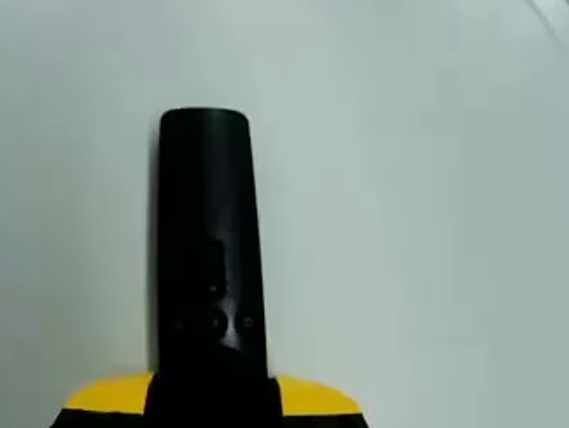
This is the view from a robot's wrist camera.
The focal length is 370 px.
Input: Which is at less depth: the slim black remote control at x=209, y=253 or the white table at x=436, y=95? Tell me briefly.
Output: The slim black remote control is closest.
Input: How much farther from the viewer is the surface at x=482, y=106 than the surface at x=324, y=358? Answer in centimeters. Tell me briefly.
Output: Just about 7.1 centimeters.
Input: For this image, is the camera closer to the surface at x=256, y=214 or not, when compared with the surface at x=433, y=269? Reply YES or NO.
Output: YES.
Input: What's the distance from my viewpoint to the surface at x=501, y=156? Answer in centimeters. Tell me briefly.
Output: Looks like 19.7 centimeters.
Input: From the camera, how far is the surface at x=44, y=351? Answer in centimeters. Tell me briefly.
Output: That's 11.0 centimeters.
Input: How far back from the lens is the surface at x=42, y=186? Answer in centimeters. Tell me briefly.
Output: Somewhere near 12.9 centimeters.
